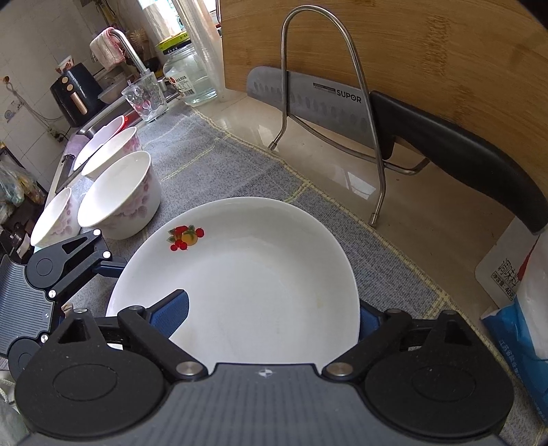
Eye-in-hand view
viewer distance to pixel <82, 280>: 7 inches
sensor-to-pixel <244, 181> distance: 10 inches
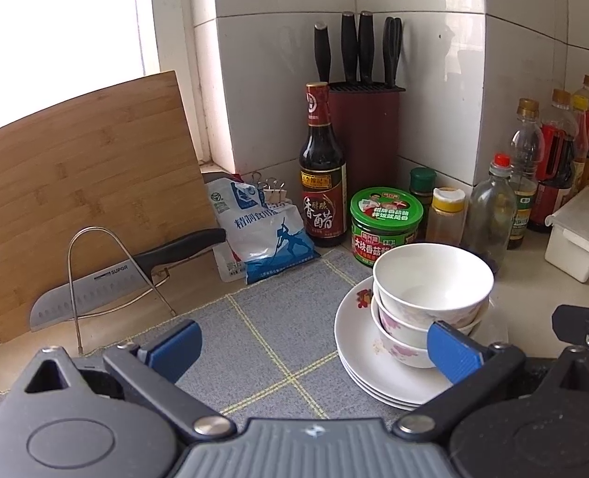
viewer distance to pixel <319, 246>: 21 inches
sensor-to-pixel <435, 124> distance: 19 inches
